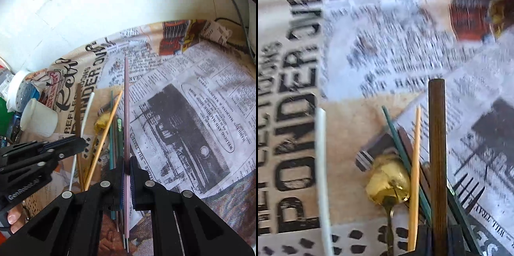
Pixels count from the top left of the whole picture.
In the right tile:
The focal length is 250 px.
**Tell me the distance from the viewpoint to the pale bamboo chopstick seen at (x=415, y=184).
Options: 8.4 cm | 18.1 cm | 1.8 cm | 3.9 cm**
18.1 cm

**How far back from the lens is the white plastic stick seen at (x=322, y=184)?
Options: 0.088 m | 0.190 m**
0.190 m

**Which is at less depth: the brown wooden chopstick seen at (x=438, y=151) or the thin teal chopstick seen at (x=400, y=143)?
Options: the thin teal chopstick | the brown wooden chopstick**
the brown wooden chopstick

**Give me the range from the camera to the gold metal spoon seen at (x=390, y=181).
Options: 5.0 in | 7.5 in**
7.5 in

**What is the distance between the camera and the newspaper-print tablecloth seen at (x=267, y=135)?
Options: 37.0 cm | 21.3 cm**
21.3 cm

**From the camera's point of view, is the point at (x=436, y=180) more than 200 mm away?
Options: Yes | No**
No

